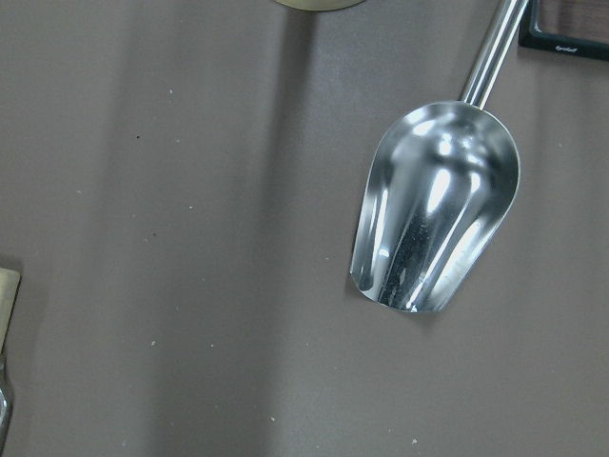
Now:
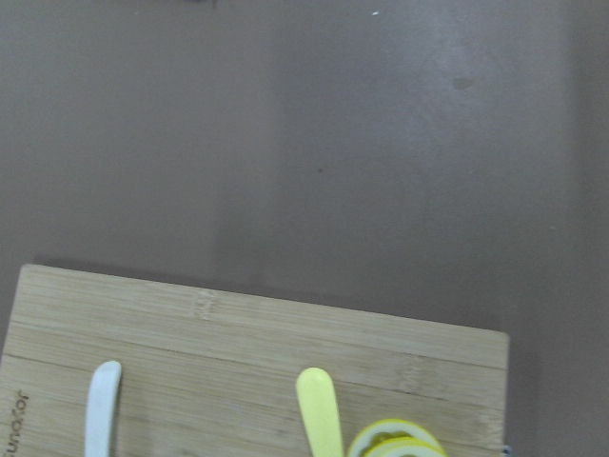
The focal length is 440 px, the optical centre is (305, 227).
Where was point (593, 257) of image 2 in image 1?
[105, 216]
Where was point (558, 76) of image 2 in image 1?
[109, 64]
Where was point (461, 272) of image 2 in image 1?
[2, 221]
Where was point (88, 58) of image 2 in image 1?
out of view
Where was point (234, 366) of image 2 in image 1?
out of view
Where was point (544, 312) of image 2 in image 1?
[60, 258]
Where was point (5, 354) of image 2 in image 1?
out of view
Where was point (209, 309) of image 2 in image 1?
out of view
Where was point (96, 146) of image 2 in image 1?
out of view
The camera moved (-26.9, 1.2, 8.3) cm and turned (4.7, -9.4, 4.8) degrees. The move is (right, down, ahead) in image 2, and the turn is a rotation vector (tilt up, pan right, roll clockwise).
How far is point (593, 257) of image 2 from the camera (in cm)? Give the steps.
Match in image 1: (105, 216)
Lens distortion: small
Corrected for the turn = (105, 216) rotated by (-4.7, 9.4, -4.8) degrees = (188, 265)
Disparity in x = 188 − 593 = -405 px
Pixels from centre = 188 − 305 = -117 px
Depth = (focal length × move right − pixels from centre × move ahead) / disparity = (440 × (-26.9) − (-117) × 8.3) / (-405) = (-11836 − (-971.1)) / (-405) = -10864.9 / (-405) = 26.8 cm
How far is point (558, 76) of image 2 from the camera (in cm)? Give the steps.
Match in image 1: (109, 64)
Lens distortion: small
Corrected for the turn = (109, 64) rotated by (-4.7, 9.4, -4.8) degrees = (184, 124)
Disparity in x = 184 − 558 = -374 px
Pixels from centre = 184 − 305 = -121 px
Depth = (focal length × move right − pixels from centre × move ahead) / disparity = (440 × (-26.9) − (-121) × 8.3) / (-374) = (-11836 − (-1004.3)) / (-374) = -10831.7 / (-374) = 29.0 cm
